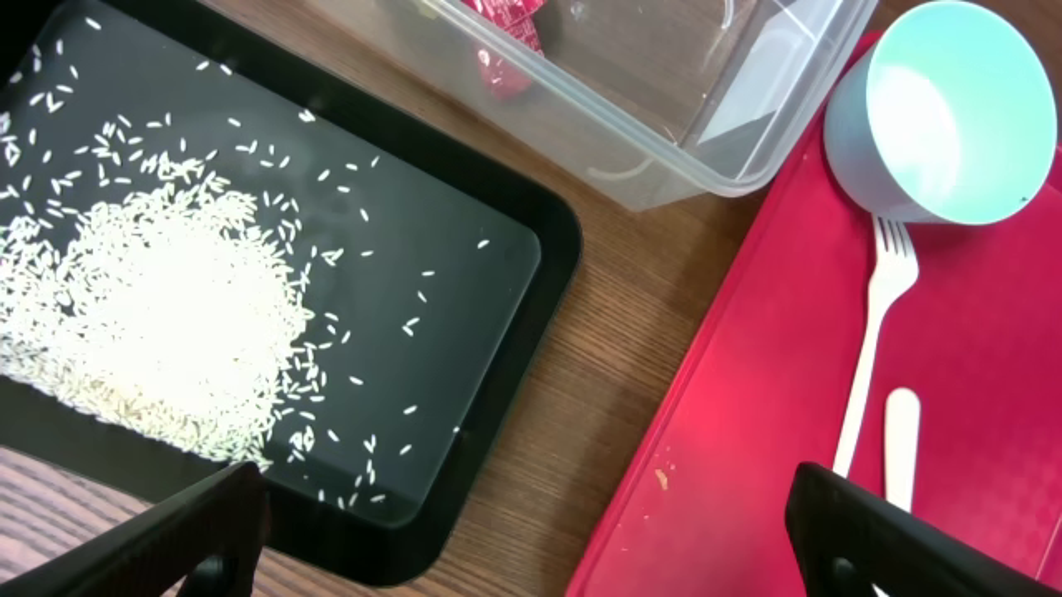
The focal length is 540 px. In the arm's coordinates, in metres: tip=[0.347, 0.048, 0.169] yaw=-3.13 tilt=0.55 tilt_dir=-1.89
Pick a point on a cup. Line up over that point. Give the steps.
Cup: at (941, 121)
Where the gripper would land: (461, 386)
Offset right in the picture ≈ 0.291 m
Offset up in the picture ≈ 0.159 m
Picture right, in the arm's axes = (cos(yaw), sin(yaw)) = (cos(-3.13), sin(-3.13)) = (-1.000, -0.012)
Picture up, in the arm's axes = (-sin(yaw), cos(yaw)) = (0.012, -1.000)
Move = offset right × picture right + offset up × picture up = 0.291 × (-1.000, -0.012) + 0.159 × (0.012, -1.000) = (-0.289, -0.162) m
Target = tip + move = (0.347, 0.048) + (-0.289, -0.162) = (0.058, -0.114) m
Distance to move = √((-0.289)² + (-0.162)²) = 0.331 m
Already lined up (within 0.02 m)? 0.331 ≥ 0.02, so no
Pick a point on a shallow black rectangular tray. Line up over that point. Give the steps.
Shallow black rectangular tray: at (377, 549)
Where the gripper would land: (461, 386)
Offset right in the picture ≈ -0.038 m
Offset up in the picture ≈ -0.073 m
Picture right, in the arm's axes = (cos(yaw), sin(yaw)) = (cos(-3.13), sin(-3.13)) = (-1.000, -0.012)
Picture up, in the arm's axes = (-sin(yaw), cos(yaw)) = (0.012, -1.000)
Move = offset right × picture right + offset up × picture up = -0.038 × (-1.000, -0.012) + (-0.073) × (0.012, -1.000) = (0.037, 0.073) m
Target = tip + move = (0.347, 0.048) + (0.037, 0.073) = (0.384, 0.121) m
Distance to move = √(0.037² + 0.073²) = 0.082 m
Already lined up (within 0.02 m)? 0.082 ≥ 0.02, so no
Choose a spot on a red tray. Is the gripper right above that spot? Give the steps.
Red tray: at (691, 539)
Where the gripper would land: (461, 386)
Offset right in the picture ≈ 0.126 m
Offset up in the picture ≈ -0.084 m
Picture right, in the arm's axes = (cos(yaw), sin(yaw)) = (cos(-3.13), sin(-3.13)) = (-1.000, -0.012)
Picture up, in the arm's axes = (-sin(yaw), cos(yaw)) = (0.012, -1.000)
Move = offset right × picture right + offset up × picture up = 0.126 × (-1.000, -0.012) + (-0.084) × (0.012, -1.000) = (-0.127, 0.082) m
Target = tip + move = (0.347, 0.048) + (-0.127, 0.082) = (0.220, 0.130) m
Distance to move = √((-0.127)² + 0.082²) = 0.151 m
Lined up (within 0.02 m)? 0.151 ≥ 0.02, so no
